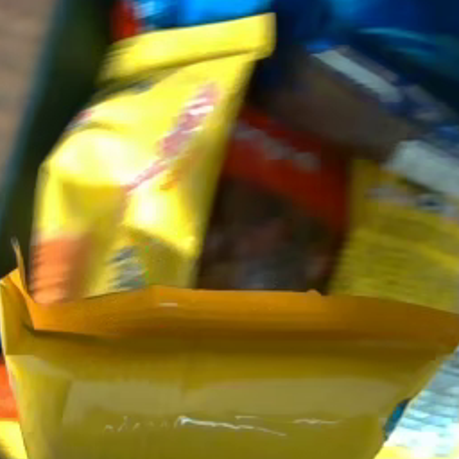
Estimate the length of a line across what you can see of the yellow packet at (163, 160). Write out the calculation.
Actual size ~ 3.9 cm
Edge pixels: (69, 129), (215, 178)
Size in the image = sqrt((215 - 69)**2 + (178 - 129)**2) = 154 px
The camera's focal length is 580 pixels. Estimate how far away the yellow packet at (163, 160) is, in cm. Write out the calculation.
Depth = focal length * actual size / size in the image = 580 * 3.9 / 154 = 14.7 cm
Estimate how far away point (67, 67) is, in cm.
14.4
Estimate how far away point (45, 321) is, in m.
0.078
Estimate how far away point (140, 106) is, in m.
0.138
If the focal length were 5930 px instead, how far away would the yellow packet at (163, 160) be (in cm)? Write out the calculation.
Depth = focal length * actual size / size in the image = 5930 * 3.9 / 154 = 150.2 cm
